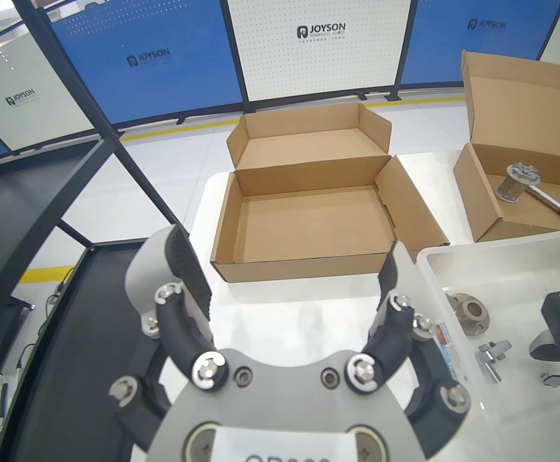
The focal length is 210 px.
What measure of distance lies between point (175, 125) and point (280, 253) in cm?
220.5

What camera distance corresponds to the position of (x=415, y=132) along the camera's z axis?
1594 mm

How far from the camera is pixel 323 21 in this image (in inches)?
58.21

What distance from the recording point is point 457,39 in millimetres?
1558

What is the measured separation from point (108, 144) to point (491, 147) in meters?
0.759

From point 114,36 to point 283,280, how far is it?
2.215 meters

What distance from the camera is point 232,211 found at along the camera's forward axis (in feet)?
1.257

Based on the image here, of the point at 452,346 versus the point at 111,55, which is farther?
the point at 111,55

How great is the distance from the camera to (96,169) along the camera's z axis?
1.188 ft

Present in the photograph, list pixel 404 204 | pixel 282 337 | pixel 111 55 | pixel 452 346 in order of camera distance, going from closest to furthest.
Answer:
pixel 452 346 → pixel 282 337 → pixel 404 204 → pixel 111 55

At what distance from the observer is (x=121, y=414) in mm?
63

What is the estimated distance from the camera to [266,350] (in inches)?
10.90

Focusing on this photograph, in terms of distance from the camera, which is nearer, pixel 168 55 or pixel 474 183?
pixel 474 183

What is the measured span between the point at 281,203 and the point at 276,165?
76 mm

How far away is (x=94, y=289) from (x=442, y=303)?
80.3 centimetres

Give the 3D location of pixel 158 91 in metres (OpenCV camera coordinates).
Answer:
(-1.019, -1.210, 1.715)

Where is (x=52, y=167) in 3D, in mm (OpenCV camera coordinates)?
(-450, -131, 385)

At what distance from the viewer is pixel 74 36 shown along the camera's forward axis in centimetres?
133.5

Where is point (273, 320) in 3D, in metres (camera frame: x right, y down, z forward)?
(-0.006, 0.126, 0.298)

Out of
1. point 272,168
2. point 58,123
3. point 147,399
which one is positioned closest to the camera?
point 147,399

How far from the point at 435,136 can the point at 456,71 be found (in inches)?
35.95

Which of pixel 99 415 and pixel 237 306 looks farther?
pixel 99 415

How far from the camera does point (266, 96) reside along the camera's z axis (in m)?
1.856
